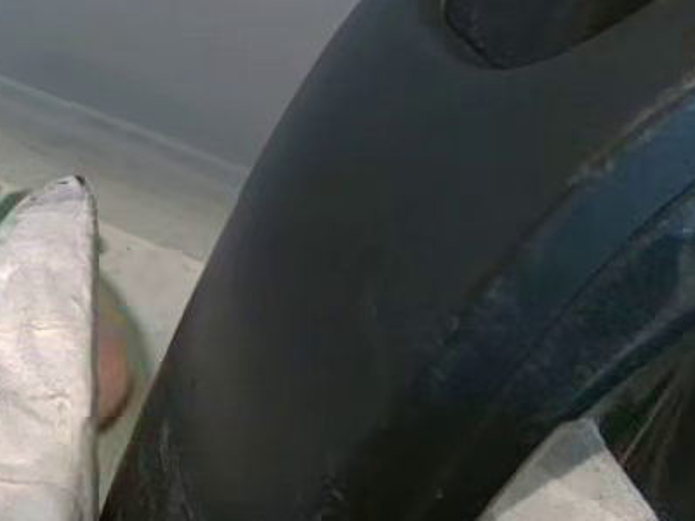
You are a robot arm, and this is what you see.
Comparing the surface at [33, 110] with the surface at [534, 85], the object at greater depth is the surface at [33, 110].
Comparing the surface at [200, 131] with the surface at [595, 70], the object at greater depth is the surface at [200, 131].
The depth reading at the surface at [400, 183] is 8.8 centimeters.
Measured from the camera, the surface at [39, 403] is 9.7 centimeters away.
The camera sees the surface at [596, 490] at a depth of 9.8 centimeters.
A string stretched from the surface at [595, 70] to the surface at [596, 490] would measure 3.7 centimeters.
